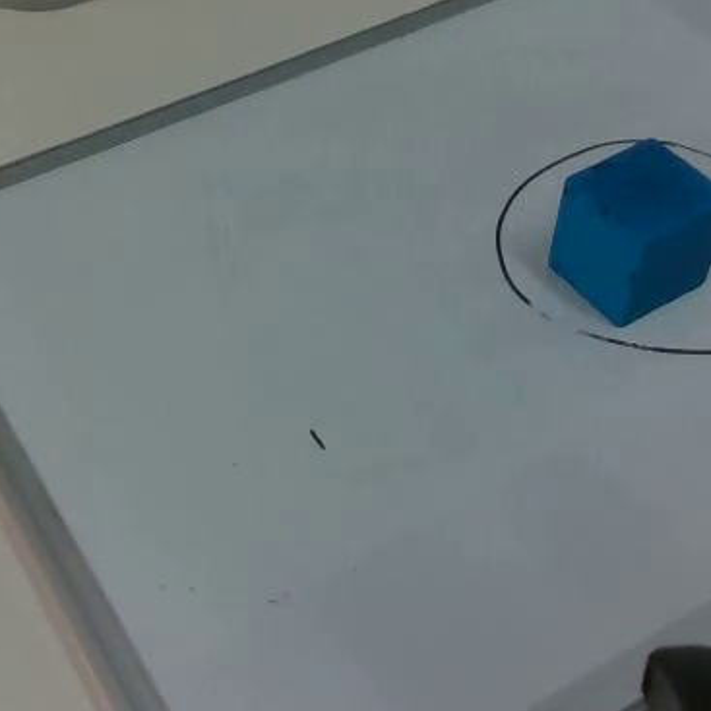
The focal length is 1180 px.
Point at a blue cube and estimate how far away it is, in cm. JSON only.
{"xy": [636, 231], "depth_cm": 48.2}
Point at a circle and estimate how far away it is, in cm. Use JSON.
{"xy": [673, 340], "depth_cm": 51.1}
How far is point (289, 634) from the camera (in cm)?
43.0
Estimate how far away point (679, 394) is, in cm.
49.3
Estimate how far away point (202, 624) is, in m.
0.43
